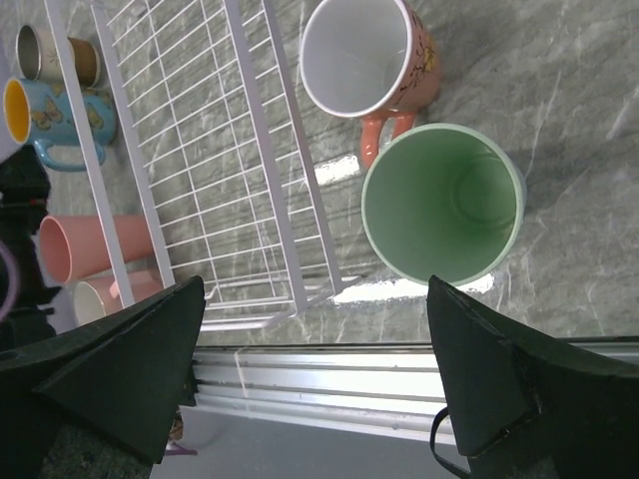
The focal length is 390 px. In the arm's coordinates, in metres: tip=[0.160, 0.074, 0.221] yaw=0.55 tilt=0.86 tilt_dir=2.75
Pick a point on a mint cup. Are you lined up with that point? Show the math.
Mint cup: pixel (444, 206)
Going straight down, the gripper lands at: (473, 213)
Gap right in the picture ≈ -0.017 m
Gap up in the picture ≈ 0.007 m
Picture right, in the arm's axes = (cos(yaw), sin(yaw)) = (cos(0.55), sin(0.55)) = (0.853, 0.523)
Picture up, in the arm's axes = (-sin(yaw), cos(yaw)) = (-0.523, 0.853)
Move = gap right × picture right + gap up × picture up = -0.017 × (0.853, 0.523) + 0.007 × (-0.523, 0.853) = (-0.018, -0.003) m
Target = tip + move = (0.160, 0.074) + (-0.018, -0.003) = (0.142, 0.071) m
Distance to move = √((-0.018)² + (-0.003)²) = 0.018 m
Lined up (within 0.02 m)? 0.018 < 0.02, so yes
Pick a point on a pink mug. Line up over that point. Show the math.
Pink mug: pixel (364, 60)
Going straight down, the gripper lands at: (473, 213)
Gap right in the picture ≈ -0.084 m
Gap up in the picture ≈ 0.122 m
Picture right, in the arm's axes = (cos(yaw), sin(yaw)) = (cos(0.55), sin(0.55)) = (0.853, 0.523)
Picture up, in the arm's axes = (-sin(yaw), cos(yaw)) = (-0.523, 0.853)
Move = gap right × picture right + gap up × picture up = -0.084 × (0.853, 0.523) + 0.122 × (-0.523, 0.853) = (-0.135, 0.060) m
Target = tip + move = (0.160, 0.074) + (-0.135, 0.060) = (0.025, 0.134) m
Distance to move = √((-0.135)² + 0.060²) = 0.148 m
Lined up already (within 0.02 m)? 0.148 ≥ 0.02, so no
